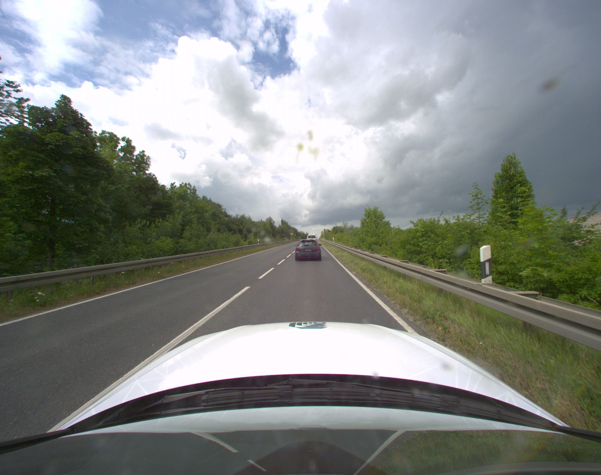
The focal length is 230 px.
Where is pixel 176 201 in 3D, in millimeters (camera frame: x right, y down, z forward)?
(-16609, -4766, 30919)

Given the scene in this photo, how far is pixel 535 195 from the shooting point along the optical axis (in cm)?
1008

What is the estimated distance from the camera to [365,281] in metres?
7.78

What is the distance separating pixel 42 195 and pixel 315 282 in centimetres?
960

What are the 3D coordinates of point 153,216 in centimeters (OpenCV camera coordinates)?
(-1372, -194, 2158)

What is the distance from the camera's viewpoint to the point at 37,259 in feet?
28.2

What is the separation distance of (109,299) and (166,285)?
5.65 ft

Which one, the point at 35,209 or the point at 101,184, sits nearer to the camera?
the point at 35,209

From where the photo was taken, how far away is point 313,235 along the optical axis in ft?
138

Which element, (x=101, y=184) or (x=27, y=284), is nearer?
(x=27, y=284)

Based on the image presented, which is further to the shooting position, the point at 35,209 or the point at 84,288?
the point at 35,209

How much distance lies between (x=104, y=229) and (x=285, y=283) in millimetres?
7765

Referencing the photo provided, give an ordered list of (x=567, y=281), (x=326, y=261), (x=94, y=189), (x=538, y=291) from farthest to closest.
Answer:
1. (x=326, y=261)
2. (x=94, y=189)
3. (x=538, y=291)
4. (x=567, y=281)

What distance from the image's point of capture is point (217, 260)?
14.9 metres

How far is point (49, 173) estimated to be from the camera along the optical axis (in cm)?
784

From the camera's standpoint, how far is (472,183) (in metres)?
7.30

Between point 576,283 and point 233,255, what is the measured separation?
17.8 metres

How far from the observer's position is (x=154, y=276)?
8755mm

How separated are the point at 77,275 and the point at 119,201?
1223 centimetres

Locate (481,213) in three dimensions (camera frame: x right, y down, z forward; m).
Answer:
(5.99, -0.76, 7.38)

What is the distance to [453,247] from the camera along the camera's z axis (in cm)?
688

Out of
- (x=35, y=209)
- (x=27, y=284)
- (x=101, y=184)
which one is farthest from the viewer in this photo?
(x=101, y=184)

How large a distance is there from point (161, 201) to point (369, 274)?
67.3 ft
